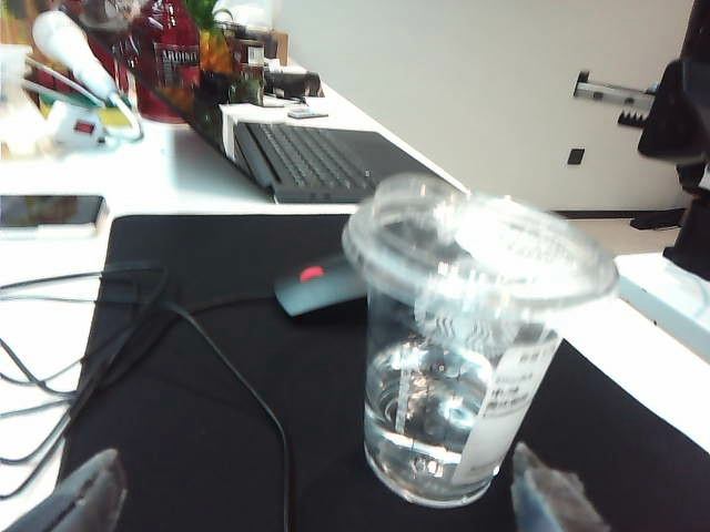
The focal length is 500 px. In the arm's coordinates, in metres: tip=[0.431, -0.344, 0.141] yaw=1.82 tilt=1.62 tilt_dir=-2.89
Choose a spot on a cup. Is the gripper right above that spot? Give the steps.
Cup: at (472, 345)
Where the gripper would land: below the picture
Gap right in the picture ≈ 0.043 m
Gap up in the picture ≈ 0.061 m
Picture right, in the arm's axes = (cos(yaw), sin(yaw)) = (cos(1.82), sin(1.82)) = (-0.247, 0.969)
Picture up, in the arm's axes = (-sin(yaw), cos(yaw)) = (-0.969, -0.247)
Move = gap right * picture right + gap up * picture up = 0.043 * (-0.247, 0.969) + 0.061 * (-0.969, -0.247) = (-0.070, 0.027) m
Goal = tip + move = (0.431, -0.344) + (-0.070, 0.027) = (0.361, -0.317) m
Distance to move = sqrt((-0.070)^2 + 0.027^2) = 0.075 m
Lined up (within 0.02 m)? 0.075 >= 0.02, so no
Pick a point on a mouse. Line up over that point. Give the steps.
Mouse: at (316, 290)
Where the gripper would land: below the picture
Gap right in the picture ≈ -0.018 m
Gap up in the picture ≈ 0.205 m
Picture right, in the arm's axes = (cos(yaw), sin(yaw)) = (cos(1.82), sin(1.82)) = (-0.247, 0.969)
Picture up, in the arm's axes = (-sin(yaw), cos(yaw)) = (-0.969, -0.247)
Move = gap right * picture right + gap up * picture up = -0.018 * (-0.247, 0.969) + 0.205 * (-0.969, -0.247) = (-0.194, -0.068) m
Goal = tip + move = (0.431, -0.344) + (-0.194, -0.068) = (0.237, -0.412) m
Distance to move = sqrt((-0.194)^2 + (-0.068)^2) = 0.206 m
Lined up before moving (within 0.02 m)? 0.206 >= 0.02, so no
